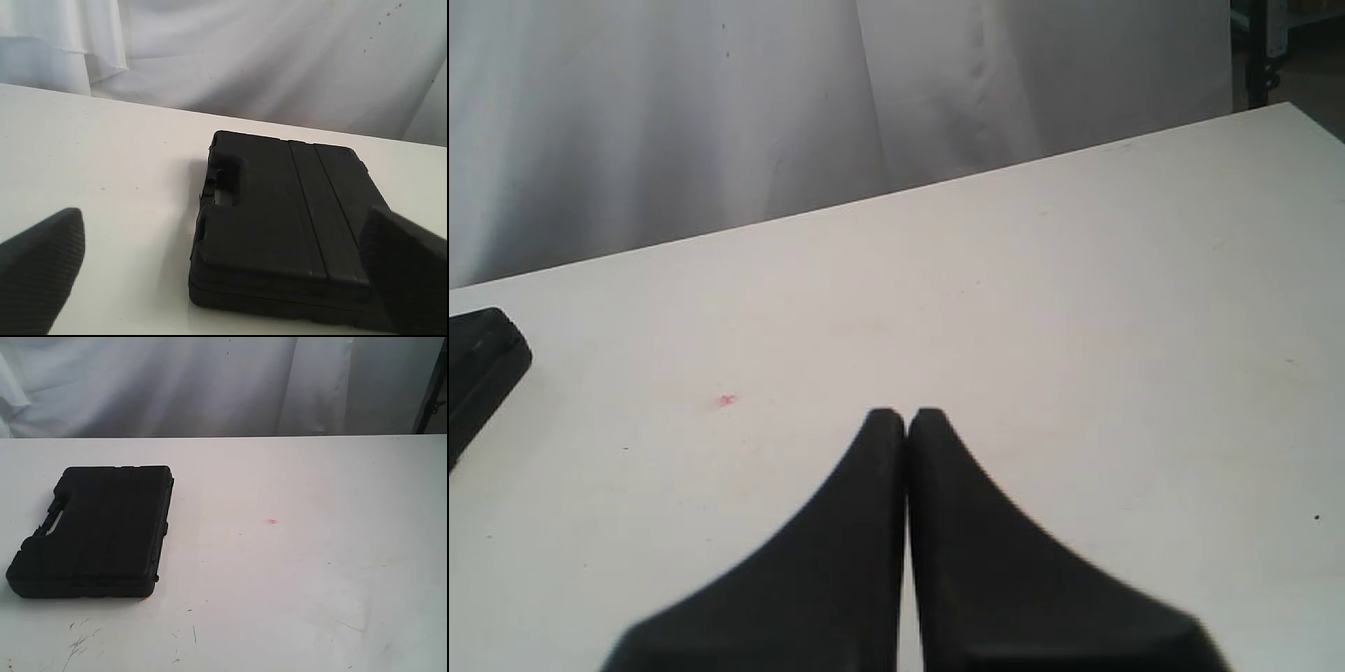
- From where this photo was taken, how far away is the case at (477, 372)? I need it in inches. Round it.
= 20
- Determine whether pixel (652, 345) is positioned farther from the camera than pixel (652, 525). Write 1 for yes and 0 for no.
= 1
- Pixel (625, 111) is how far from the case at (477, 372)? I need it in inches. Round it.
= 16
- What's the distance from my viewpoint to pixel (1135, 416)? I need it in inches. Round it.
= 14
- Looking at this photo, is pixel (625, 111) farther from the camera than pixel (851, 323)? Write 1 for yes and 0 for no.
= 1
